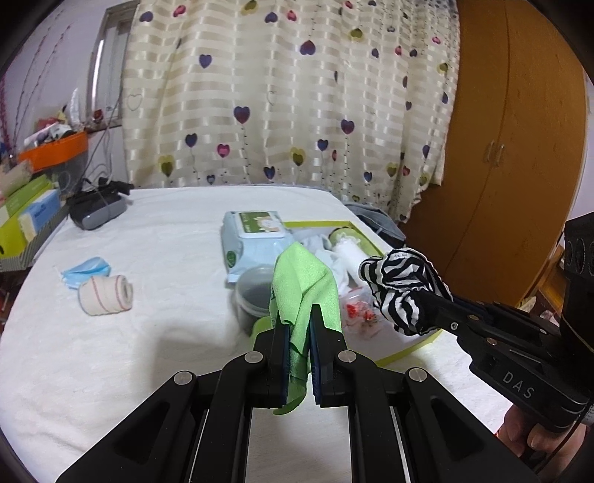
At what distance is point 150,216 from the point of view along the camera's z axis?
416mm

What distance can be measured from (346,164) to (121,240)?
883mm

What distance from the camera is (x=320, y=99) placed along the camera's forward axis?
0.670 metres

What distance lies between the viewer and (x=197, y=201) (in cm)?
49.7

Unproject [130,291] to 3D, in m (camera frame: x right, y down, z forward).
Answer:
(-0.223, 0.052, 0.245)

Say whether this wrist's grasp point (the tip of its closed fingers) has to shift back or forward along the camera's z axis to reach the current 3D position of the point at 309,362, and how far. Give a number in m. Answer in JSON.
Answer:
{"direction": "back", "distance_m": 0.031}

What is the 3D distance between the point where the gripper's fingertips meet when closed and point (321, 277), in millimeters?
25

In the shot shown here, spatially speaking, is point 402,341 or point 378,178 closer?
point 402,341

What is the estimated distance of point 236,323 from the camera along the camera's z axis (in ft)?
0.840

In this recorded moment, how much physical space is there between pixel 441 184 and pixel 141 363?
47.62 inches

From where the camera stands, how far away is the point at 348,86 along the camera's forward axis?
712mm

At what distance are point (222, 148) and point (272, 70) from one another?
313 mm

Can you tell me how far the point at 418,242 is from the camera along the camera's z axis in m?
1.074

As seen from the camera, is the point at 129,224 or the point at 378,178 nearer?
the point at 129,224

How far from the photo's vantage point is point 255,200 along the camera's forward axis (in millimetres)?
539

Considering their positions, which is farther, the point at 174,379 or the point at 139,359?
the point at 139,359

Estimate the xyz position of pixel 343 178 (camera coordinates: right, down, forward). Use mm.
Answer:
(211, -328, 966)

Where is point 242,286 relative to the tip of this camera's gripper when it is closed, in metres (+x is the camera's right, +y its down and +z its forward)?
(-0.056, 0.000, 0.101)

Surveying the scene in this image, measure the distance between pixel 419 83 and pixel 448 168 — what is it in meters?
0.424

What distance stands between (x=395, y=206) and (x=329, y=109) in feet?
1.974

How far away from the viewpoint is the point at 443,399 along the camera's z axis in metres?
0.049

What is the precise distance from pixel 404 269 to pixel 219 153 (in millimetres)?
727

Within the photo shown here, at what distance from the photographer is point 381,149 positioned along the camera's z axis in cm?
88.6

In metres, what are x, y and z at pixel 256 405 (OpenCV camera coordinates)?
(-0.014, 0.053, 0.066)

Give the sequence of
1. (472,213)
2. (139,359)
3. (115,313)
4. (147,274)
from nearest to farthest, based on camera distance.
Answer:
(139,359)
(115,313)
(147,274)
(472,213)

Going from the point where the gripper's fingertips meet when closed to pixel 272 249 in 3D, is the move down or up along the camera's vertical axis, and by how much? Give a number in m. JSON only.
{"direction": "up", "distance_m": 0.039}

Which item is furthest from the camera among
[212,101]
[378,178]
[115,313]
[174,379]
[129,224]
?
[378,178]
